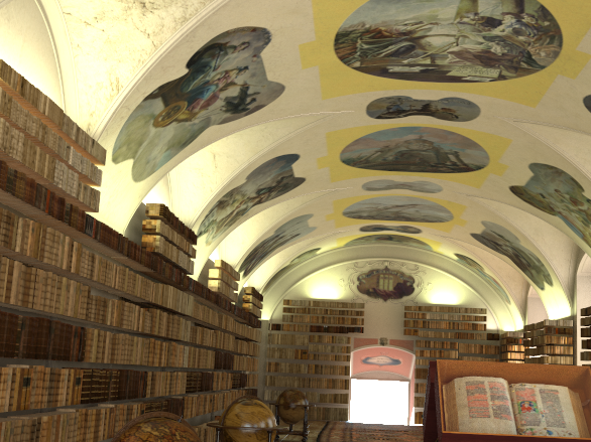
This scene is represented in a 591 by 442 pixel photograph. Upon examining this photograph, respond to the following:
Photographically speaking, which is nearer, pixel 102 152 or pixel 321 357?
pixel 102 152

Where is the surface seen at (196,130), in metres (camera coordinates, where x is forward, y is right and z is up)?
(16.19, -1.79, 1.64)

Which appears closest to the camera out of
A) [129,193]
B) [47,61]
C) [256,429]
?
[47,61]

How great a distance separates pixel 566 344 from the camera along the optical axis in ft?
93.0

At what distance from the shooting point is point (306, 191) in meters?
25.6

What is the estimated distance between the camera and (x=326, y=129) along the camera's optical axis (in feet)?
65.3

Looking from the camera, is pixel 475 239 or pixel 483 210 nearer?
pixel 483 210

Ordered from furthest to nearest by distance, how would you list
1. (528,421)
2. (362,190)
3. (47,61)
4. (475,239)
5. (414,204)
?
(475,239)
(414,204)
(362,190)
(47,61)
(528,421)

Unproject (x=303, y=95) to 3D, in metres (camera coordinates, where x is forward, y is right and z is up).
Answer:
(17.17, 0.15, 2.43)

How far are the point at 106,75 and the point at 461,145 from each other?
1092 centimetres

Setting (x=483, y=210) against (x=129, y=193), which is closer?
(x=129, y=193)

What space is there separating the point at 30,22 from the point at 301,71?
5.54m

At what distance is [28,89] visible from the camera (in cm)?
986

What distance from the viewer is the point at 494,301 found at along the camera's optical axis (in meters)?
37.6

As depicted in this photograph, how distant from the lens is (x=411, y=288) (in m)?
37.9

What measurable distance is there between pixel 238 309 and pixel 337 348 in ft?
30.6

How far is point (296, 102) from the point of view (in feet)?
57.3

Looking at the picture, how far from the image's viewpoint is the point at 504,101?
17636 millimetres

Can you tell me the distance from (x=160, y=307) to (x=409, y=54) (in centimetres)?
691

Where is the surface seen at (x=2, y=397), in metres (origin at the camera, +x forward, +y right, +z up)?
(9.57, -3.07, -1.85)

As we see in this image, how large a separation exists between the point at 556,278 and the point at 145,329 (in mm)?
16352

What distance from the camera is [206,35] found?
1291cm

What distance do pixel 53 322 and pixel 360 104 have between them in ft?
30.6
